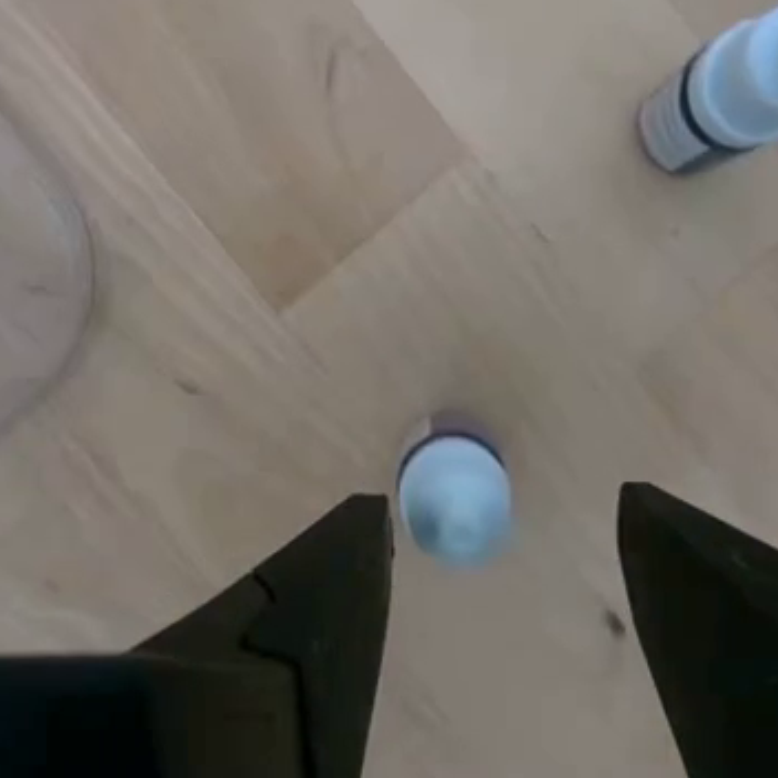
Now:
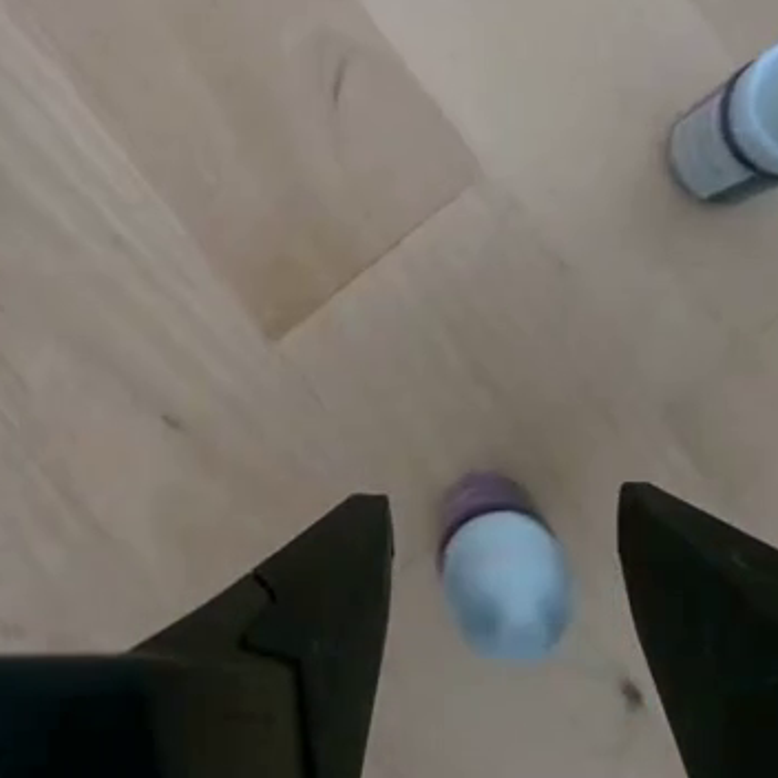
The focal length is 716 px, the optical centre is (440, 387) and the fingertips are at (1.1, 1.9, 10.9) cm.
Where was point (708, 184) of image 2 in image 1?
[673, 158]
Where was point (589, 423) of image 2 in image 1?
[566, 378]
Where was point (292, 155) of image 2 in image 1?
[290, 141]
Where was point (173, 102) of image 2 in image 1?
[176, 93]
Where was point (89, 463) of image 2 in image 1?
[116, 429]
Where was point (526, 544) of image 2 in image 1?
[476, 465]
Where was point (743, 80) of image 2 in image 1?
[697, 67]
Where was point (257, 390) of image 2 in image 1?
[266, 357]
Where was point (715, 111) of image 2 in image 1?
[675, 93]
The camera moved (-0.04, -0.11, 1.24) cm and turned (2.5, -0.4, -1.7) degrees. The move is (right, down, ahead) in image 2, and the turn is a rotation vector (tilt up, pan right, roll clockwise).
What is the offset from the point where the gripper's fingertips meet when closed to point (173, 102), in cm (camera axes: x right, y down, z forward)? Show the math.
Match in image 1: (176, 93)
Lens distortion: small
Corrected for the turn = (176, 93) rotated by (-2.5, 0.4, 1.7) degrees = (194, 122)
Parallax in x = 194 - 173 = 21 px
Pixels from centre = 194 - 440 = -246 px
Depth = (focal length * move right - pixels from centre * move ahead) / parallax = (716 * (-0.04) - (-246) * 1.24) / 21 = (-28.64 - (-305.04)) / 21 = 276.4 / 21 = 13.2 cm
Right of the camera = (x - centre x) * depth / focal length = (173 - 440) * 13.2 / 716 = -4.9 cm
Down from the camera = (y - centre y) * depth / focal length = (102 - 387) * 13.2 / 716 = -5.3 cm
Offset = (right, down, depth) - fingertips = (-4.9, -5.3, 13.2) - (1.1, 1.9, 10.9) = (-6.0, -7.2, 2.3) cm
Between the fingers? no
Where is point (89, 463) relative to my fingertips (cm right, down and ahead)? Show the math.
Match in image 1: (116, 429)
Lens distortion: small
Corrected for the turn = (116, 429) rotated by (-2.5, 0.4, 1.7) degrees = (119, 451)
Parallax in x = 119 - 89 = 30 px
Pixels from centre = 119 - 440 = -321 px
Depth = (focal length * move right - pixels from centre * move ahead) / parallax = (716 * (-0.04) - (-321) * 1.24) / 30 = (-28.64 - (-398.04)) / 30 = 369.4 / 30 = 12.3 cm
Right of the camera = (x - centre x) * depth / focal length = (89 - 440) * 12.3 / 716 = -6.0 cm
Down from the camera = (y - centre y) * depth / focal length = (463 - 387) * 12.3 / 716 = 1.3 cm
Offset = (right, down, depth) - fingertips = (-6.0, 1.3, 12.3) - (1.1, 1.9, 10.9) = (-7.1, -0.6, 1.4) cm
Between the fingers? no
